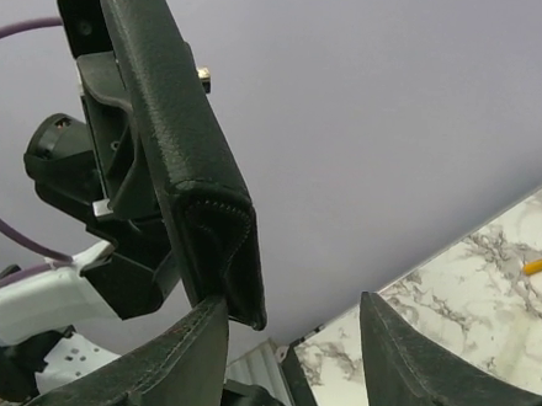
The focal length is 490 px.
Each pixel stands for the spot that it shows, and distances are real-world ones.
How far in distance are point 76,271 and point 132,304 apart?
0.192 feet

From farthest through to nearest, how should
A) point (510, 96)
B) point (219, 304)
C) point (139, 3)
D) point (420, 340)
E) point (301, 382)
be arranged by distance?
point (510, 96) → point (301, 382) → point (139, 3) → point (219, 304) → point (420, 340)

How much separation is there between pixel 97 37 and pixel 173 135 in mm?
226

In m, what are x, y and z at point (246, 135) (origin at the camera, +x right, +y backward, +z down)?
(-0.034, -0.732, -0.098)

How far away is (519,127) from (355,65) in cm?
31.9

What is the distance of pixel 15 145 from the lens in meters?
0.681

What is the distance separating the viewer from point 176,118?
4.97 inches

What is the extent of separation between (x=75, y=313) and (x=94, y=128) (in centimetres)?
23.2

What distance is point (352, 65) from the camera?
0.733 metres

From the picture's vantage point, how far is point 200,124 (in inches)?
5.02

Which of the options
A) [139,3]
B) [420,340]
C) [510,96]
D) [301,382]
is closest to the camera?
[420,340]

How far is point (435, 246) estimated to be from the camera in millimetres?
839

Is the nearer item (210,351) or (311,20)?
(210,351)

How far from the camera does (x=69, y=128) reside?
0.374 metres

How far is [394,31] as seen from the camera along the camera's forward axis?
731mm

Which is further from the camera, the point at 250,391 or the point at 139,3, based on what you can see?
the point at 250,391

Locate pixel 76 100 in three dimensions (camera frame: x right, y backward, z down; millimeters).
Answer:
(-258, -680, -136)

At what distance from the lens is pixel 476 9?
74.5 cm

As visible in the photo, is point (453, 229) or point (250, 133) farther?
point (453, 229)

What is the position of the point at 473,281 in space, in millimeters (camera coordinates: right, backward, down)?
(298, -682, 115)

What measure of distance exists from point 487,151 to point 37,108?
694 mm

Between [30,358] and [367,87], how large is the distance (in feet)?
1.882

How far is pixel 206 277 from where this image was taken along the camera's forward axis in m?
0.134
